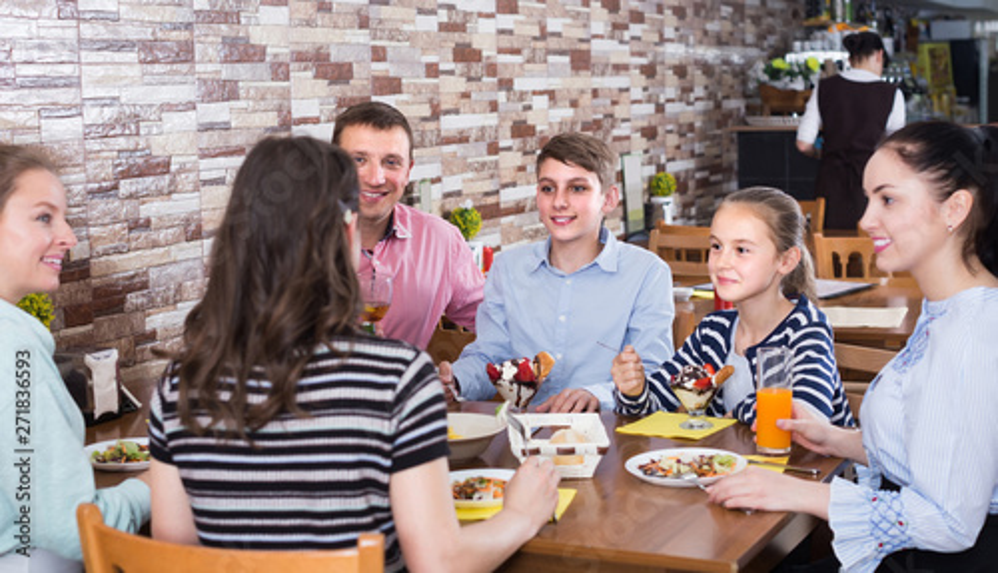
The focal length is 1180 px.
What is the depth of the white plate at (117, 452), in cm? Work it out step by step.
Endpoints: (87, 456), (149, 452)
True size ~ 10.5 cm
Size in pixels = sqrt((149 - 87)**2 + (456 - 452)**2) = 62 px
Distance = focal length * true size / size in pixels = 1180 * 10.5 / 62 = 199.8 cm
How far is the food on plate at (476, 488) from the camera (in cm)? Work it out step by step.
Endpoints: (452, 488), (504, 488)
True size ~ 8.0 cm
Size in pixels = 504 - 452 = 52 px
Distance = focal length * true size / size in pixels = 1180 * 8.0 / 52 = 181.5 cm
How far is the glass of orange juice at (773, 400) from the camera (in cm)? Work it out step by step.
Endpoints: (774, 346), (773, 454)
True size ~ 18.4 cm
Size in pixels = sqrt((774 - 773)**2 + (454 - 346)**2) = 108 px
Distance = focal length * true size / size in pixels = 1180 * 18.4 / 108 = 201.0 cm
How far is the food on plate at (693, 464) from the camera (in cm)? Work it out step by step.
Endpoints: (637, 465), (737, 465)
True size ~ 16.0 cm
Size in pixels = 737 - 637 = 100 px
Distance = focal length * true size / size in pixels = 1180 * 16.0 / 100 = 188.8 cm
